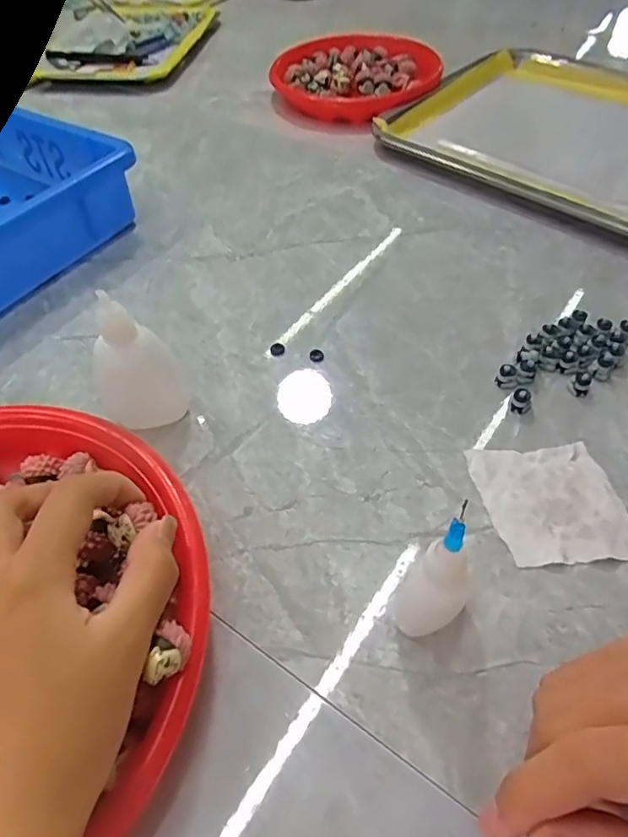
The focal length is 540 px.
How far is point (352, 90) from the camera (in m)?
0.554
